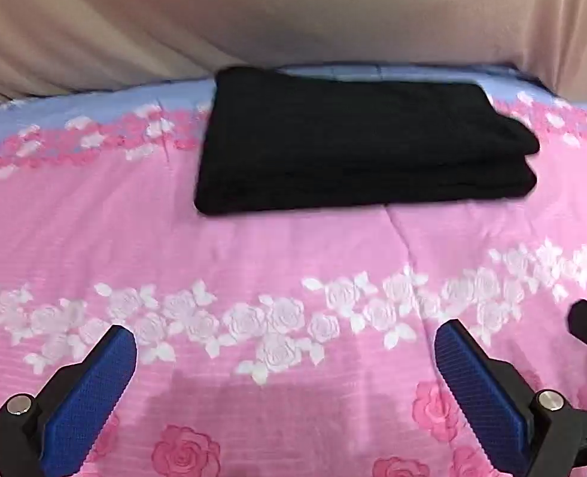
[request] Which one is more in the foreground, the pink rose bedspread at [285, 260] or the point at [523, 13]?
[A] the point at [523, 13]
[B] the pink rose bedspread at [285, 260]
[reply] [B]
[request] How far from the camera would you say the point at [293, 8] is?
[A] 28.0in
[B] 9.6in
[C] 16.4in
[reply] [C]
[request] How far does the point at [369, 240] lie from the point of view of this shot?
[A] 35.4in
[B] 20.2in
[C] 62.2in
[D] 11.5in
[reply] [D]
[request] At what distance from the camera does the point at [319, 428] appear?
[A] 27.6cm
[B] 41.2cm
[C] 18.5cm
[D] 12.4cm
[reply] [C]
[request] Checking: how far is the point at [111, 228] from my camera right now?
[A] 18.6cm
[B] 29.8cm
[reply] [B]
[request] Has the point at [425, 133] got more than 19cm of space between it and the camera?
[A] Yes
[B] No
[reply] [A]
